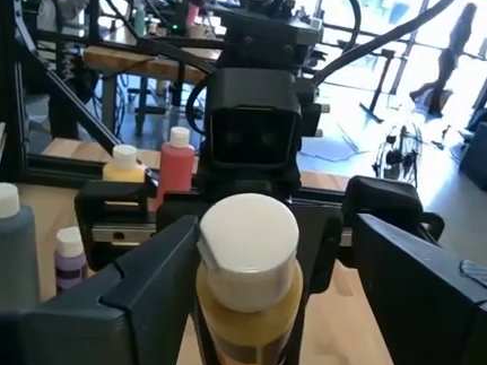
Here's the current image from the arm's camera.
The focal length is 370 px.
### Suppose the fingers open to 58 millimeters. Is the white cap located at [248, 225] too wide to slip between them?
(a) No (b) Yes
a

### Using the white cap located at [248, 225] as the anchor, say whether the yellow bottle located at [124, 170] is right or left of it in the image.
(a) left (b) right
a

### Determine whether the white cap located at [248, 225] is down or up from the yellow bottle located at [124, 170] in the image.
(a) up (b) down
b

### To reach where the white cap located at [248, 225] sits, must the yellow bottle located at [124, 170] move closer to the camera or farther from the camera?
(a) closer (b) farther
a

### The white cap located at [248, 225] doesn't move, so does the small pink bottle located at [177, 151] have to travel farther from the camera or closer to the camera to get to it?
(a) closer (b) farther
a

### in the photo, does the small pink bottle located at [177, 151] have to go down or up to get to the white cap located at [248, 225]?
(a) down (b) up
a

